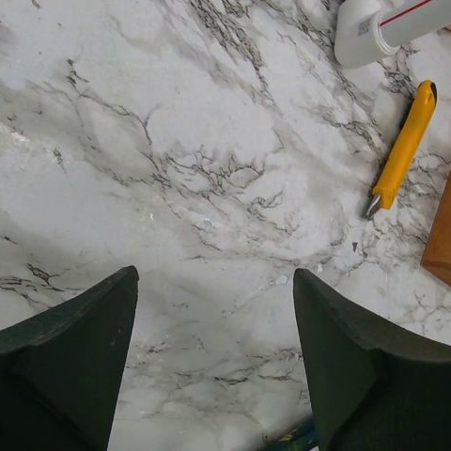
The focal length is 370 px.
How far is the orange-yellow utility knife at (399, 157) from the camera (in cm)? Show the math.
Actual size: about 13.2 cm
Endpoints: (376, 211), (433, 82)
Apparent size = sqrt((433 - 376)^2 + (211 - 82)^2) = 141 px
Distance from the camera = focal length * actual size / apparent size = 370 * 13.2 / 141 = 34.6 cm
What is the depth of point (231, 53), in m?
0.262
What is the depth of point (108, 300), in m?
0.113
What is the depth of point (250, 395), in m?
0.289
